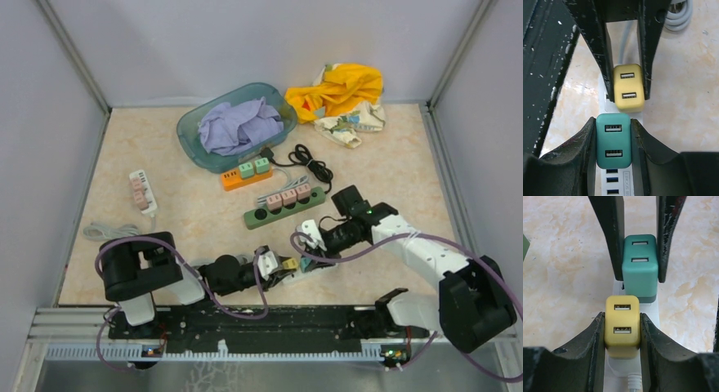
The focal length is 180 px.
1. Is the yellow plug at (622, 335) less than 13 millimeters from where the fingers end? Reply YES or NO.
NO
